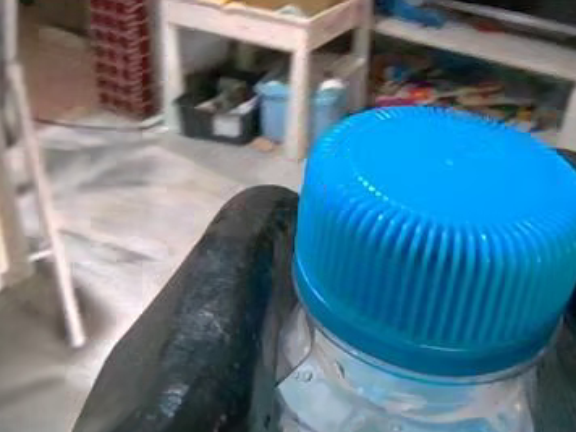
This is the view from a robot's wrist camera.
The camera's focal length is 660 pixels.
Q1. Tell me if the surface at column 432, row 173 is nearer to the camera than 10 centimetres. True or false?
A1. true

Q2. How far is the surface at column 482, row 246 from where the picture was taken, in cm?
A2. ~6.0 centimetres

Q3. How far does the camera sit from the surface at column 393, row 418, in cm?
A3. ~7.2 centimetres

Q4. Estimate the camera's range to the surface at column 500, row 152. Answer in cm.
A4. ~7.3 centimetres

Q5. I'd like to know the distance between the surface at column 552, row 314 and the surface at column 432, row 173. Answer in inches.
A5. ~0.7 inches

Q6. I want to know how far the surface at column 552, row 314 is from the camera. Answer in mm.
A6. ~65 millimetres

